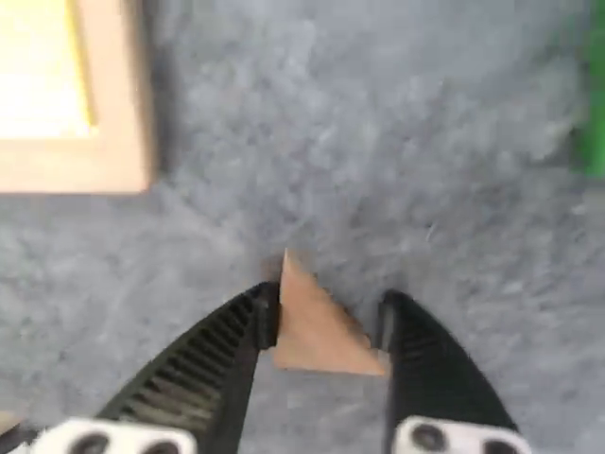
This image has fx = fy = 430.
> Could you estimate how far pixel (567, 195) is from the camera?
Its depth is about 10.4 centimeters.
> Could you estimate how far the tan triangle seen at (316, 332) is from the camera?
Its depth is about 11.7 centimeters.
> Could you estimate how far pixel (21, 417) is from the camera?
Its depth is about 14.6 centimeters.
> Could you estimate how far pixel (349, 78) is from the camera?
Its depth is about 9.4 centimeters.
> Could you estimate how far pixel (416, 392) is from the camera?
Its depth is about 8.5 centimeters.
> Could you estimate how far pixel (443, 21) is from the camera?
Its depth is about 8.9 centimeters.
